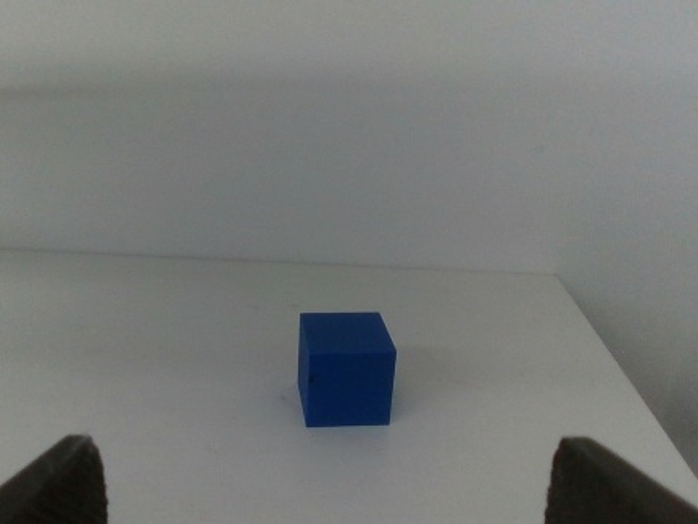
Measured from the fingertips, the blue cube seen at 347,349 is 294 millimetres away.
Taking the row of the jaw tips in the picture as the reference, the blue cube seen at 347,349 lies above it.
